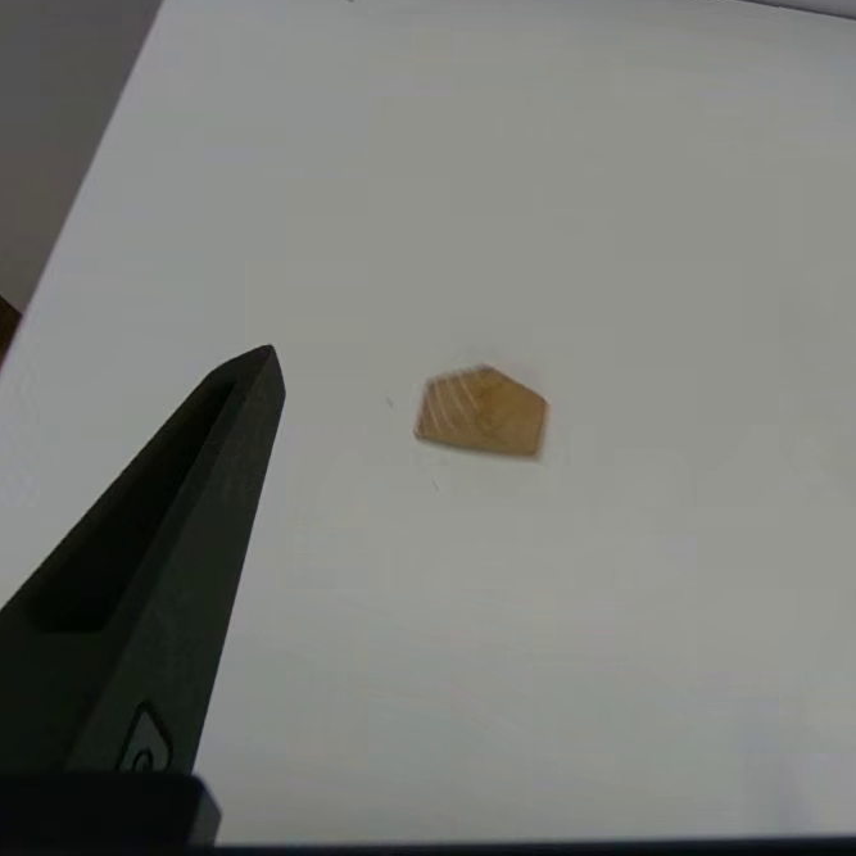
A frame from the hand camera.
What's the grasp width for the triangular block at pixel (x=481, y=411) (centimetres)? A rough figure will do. About 3 cm
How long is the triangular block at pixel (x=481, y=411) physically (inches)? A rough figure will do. About 2 in
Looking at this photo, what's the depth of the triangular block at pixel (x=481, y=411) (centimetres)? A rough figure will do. About 30 cm
